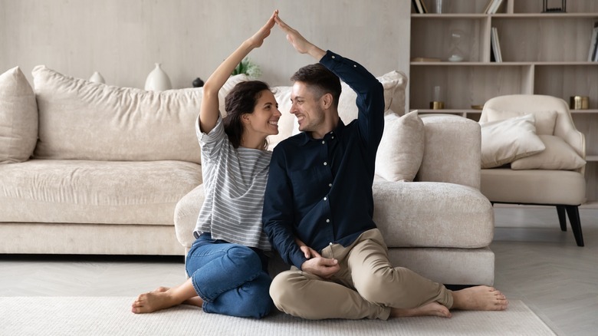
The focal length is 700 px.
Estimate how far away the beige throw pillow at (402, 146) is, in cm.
281.4
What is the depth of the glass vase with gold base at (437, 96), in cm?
567.6
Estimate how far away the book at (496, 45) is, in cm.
551.2
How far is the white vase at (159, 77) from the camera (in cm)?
538.3
